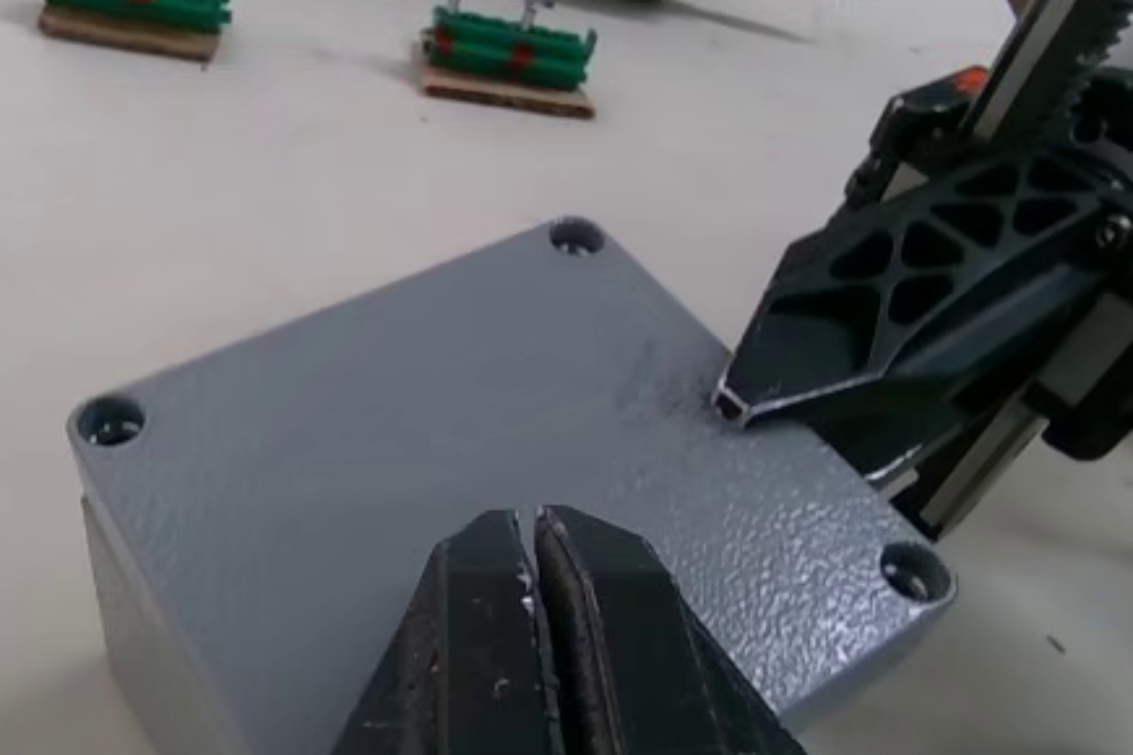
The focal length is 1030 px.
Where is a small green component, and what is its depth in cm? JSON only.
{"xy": [485, 45], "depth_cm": 28.1}
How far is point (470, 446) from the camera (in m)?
0.12
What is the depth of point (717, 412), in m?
0.13
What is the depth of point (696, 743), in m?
0.06
